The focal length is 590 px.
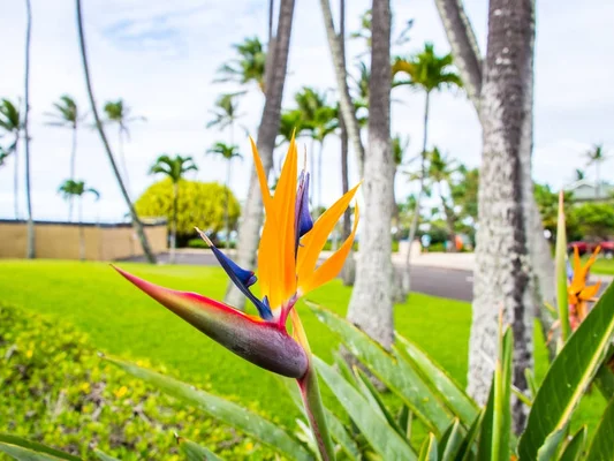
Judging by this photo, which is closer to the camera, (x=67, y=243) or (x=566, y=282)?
(x=566, y=282)

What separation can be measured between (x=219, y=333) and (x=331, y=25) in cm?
773

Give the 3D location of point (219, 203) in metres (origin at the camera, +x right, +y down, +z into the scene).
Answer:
(-6.27, -1.94, 42.15)

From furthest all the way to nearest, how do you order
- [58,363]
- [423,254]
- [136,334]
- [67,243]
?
[423,254], [67,243], [136,334], [58,363]

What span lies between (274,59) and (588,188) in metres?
49.6

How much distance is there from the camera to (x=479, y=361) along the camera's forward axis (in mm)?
3400

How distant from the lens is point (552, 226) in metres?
31.7

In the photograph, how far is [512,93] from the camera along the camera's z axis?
3.40 meters

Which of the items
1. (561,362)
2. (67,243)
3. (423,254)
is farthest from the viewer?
(423,254)

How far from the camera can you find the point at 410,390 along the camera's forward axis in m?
1.36

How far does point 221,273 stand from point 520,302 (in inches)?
551

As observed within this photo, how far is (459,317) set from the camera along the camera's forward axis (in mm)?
10019

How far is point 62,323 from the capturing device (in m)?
6.61

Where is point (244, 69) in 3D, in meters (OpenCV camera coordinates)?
(-2.26, -5.84, 21.33)

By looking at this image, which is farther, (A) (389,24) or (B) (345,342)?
(A) (389,24)

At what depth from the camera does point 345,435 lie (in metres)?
1.37

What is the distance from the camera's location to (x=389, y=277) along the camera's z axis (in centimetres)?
557

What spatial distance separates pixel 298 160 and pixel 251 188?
7.24 m

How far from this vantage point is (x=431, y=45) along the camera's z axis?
12.7 metres

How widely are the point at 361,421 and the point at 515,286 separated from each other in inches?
95.7

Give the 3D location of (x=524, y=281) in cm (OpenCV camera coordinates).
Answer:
(124, 29, 330)

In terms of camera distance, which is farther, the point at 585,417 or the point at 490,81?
the point at 585,417

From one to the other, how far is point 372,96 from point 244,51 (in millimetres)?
16612
